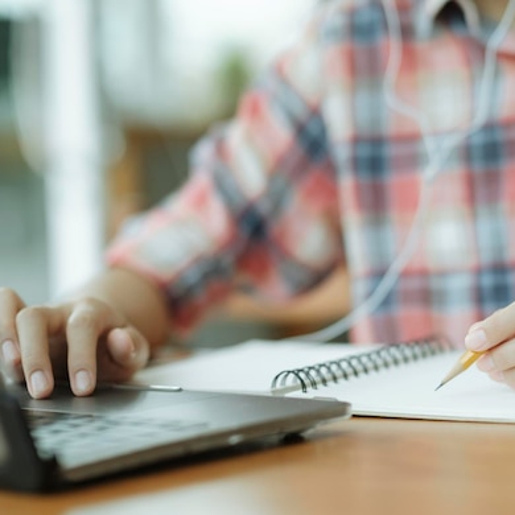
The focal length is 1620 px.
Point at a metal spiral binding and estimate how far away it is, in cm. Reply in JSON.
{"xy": [359, 363], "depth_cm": 96.8}
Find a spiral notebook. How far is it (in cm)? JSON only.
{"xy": [359, 379], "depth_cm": 95.0}
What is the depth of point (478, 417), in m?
0.838
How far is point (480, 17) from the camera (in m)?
1.323
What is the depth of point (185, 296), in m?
1.346
